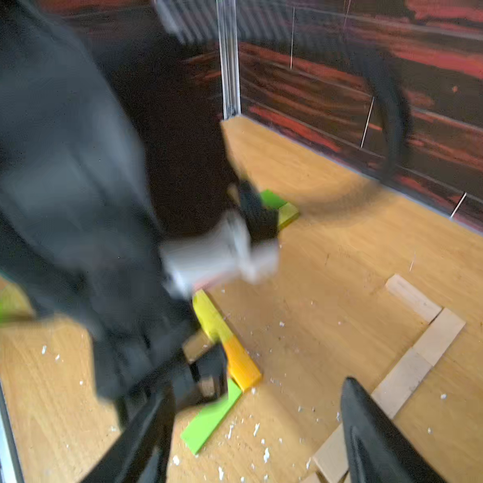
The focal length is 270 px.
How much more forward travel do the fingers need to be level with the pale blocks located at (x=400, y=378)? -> Only counting the approach direction, the pale blocks located at (x=400, y=378) are forward of the fingertip plane by 6.3in.
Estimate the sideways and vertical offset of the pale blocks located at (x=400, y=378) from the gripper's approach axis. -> The in-plane displacement from the gripper axis to the pale blocks located at (x=400, y=378) amounts to 7.0in to the right and 7.8in down.
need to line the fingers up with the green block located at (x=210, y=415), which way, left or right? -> Compared with the jaws, the green block located at (x=210, y=415) is off to the left.
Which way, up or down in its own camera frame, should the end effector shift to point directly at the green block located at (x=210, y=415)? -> To be aimed dead at the green block located at (x=210, y=415), I should move in my camera view down.
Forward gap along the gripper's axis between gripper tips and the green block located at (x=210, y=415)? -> Along the tool axis, the green block located at (x=210, y=415) sits beyond the tool tip by 5.2in.
